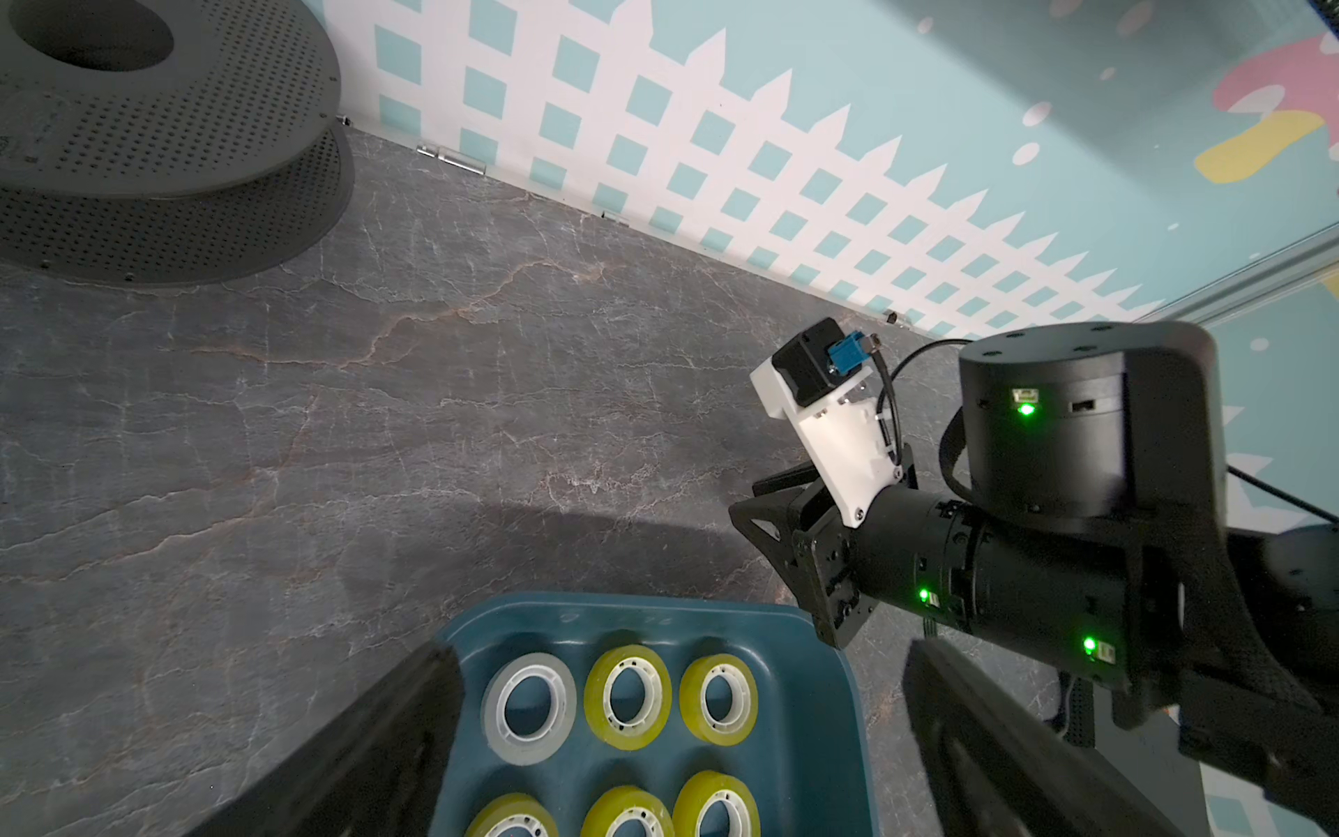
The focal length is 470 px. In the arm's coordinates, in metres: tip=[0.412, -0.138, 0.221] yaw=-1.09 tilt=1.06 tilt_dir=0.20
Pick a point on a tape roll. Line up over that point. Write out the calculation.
Tape roll: at (630, 734)
Where the gripper would land: (515, 685)
Error right in the picture ≈ 0.066 m
Error up in the picture ≈ -0.022 m
Picture right, in the arm's axes = (cos(yaw), sin(yaw)) = (cos(-1.09), sin(-1.09)) = (0.462, -0.887)
Picture up, in the arm's axes = (-sin(yaw), cos(yaw)) = (0.887, 0.462)
Move = error right * picture right + error up * picture up = 0.066 * (0.462, -0.887) + (-0.022) * (0.887, 0.462) = (0.011, -0.069) m
Target = tip + move = (0.412, -0.138) + (0.011, -0.069) = (0.423, -0.207) m
Distance to move = sqrt(0.011^2 + (-0.069)^2) = 0.070 m
Lined up to begin with (within 0.02 m)? 0.070 >= 0.02, so no
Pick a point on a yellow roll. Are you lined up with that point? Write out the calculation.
Yellow roll: at (708, 789)
Where the gripper would land: (515, 685)
Error right in the picture ≈ 0.117 m
Error up in the picture ≈ -0.049 m
Picture right, in the arm's axes = (cos(yaw), sin(yaw)) = (cos(-1.09), sin(-1.09)) = (0.462, -0.887)
Picture up, in the arm's axes = (-sin(yaw), cos(yaw)) = (0.887, 0.462)
Move = error right * picture right + error up * picture up = 0.117 * (0.462, -0.887) + (-0.049) * (0.887, 0.462) = (0.011, -0.126) m
Target = tip + move = (0.412, -0.138) + (0.011, -0.126) = (0.423, -0.264) m
Distance to move = sqrt(0.011^2 + (-0.126)^2) = 0.126 m
Lined up (within 0.02 m)? 0.126 >= 0.02, so no
